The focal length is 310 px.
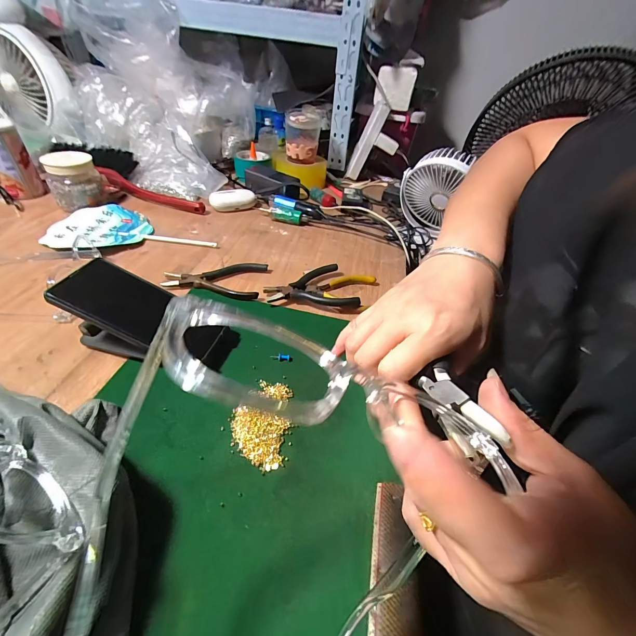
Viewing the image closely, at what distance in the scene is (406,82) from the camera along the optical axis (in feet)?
2.45

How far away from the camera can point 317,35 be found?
63.5 centimetres

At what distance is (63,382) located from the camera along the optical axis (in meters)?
0.31

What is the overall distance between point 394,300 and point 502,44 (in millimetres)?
1306

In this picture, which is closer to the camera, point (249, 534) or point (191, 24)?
point (249, 534)

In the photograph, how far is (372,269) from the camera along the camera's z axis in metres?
0.52

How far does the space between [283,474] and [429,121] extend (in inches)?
42.38

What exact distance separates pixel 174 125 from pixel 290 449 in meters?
0.61

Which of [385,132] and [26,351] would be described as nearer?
[26,351]

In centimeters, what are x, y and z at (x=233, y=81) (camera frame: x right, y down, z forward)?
(-21.5, -60.1, 77.8)

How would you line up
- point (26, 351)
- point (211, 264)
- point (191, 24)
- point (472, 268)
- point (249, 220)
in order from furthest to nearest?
1. point (191, 24)
2. point (249, 220)
3. point (211, 264)
4. point (26, 351)
5. point (472, 268)

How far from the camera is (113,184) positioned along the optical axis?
62.5 cm

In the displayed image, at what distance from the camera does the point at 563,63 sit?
612 mm

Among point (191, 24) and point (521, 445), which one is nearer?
point (521, 445)

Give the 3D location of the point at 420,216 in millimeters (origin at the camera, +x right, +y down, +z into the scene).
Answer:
(204, -201, 608)

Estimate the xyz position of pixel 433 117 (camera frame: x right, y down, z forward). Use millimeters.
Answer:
(360, -624, 954)

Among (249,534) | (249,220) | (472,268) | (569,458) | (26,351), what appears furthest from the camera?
(249,220)

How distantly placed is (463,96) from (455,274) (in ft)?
3.83

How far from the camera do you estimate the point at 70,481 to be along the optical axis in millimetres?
199

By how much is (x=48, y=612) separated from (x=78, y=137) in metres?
0.88

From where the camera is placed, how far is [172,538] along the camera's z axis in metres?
0.23

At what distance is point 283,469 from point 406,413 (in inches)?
7.17

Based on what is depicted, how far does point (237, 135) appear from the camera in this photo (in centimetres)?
78.4
